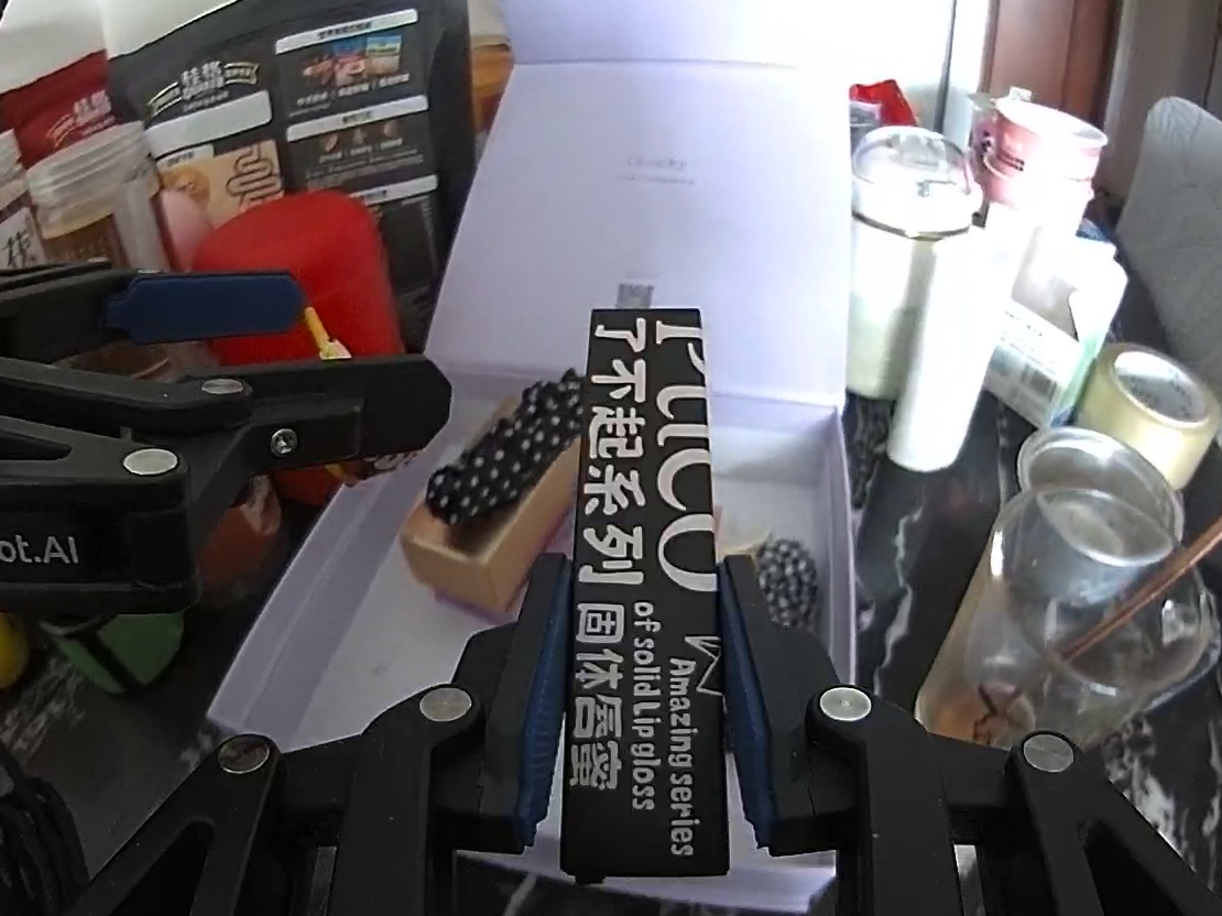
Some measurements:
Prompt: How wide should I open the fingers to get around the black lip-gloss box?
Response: Approx. 24 millimeters

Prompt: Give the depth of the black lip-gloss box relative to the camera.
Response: Approx. 94 millimeters

